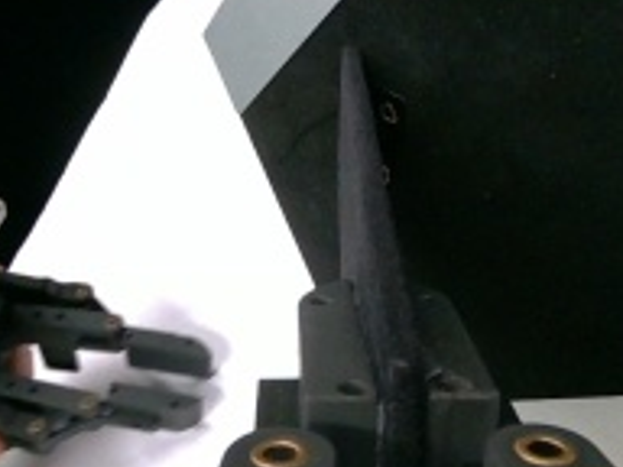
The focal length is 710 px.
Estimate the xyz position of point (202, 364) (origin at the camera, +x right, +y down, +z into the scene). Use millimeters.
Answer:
(-48, 58, 308)

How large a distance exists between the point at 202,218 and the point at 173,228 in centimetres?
2.4

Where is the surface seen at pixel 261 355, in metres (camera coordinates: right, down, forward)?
(-0.022, 0.054, 0.312)

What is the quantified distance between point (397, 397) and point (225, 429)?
0.245 m

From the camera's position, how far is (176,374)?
0.346 m

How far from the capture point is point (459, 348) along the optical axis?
85 millimetres

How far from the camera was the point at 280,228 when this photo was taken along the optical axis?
344mm

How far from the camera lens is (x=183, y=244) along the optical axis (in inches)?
15.55

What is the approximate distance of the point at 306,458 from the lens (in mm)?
69

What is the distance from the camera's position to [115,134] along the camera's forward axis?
1.698 ft

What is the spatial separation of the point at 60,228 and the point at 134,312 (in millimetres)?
149

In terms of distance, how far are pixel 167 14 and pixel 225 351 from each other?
329mm

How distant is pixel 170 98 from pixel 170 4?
0.119 m

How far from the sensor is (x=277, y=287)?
32.6cm

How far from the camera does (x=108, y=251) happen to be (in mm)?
445

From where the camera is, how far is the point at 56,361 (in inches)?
12.94

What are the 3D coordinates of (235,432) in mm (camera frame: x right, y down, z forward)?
(-33, 87, 300)
